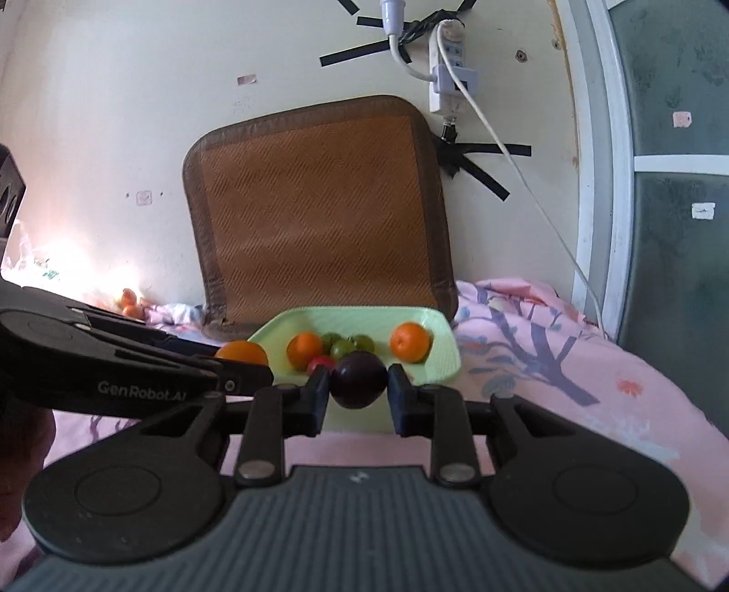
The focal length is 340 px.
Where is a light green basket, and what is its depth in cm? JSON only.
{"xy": [376, 321], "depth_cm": 36.3}
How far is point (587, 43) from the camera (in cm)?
35.7
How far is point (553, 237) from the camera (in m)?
0.499
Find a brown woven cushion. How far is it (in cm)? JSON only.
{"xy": [320, 204], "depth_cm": 47.3}
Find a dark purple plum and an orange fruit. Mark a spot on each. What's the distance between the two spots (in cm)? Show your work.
Dark purple plum: pixel (358, 381), depth ~ 13.0 cm
Orange fruit: pixel (408, 340), depth ~ 32.5 cm
Offset in the image plane ~ 5.2 cm
Depth offset = 32.5 - 13.0 = 19.5 cm
Straight-line distance = sqrt(offset in the image plane**2 + depth offset**2) = sqrt(5.2**2 + 19.5**2) = 20.2 cm
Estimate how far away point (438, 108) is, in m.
0.419
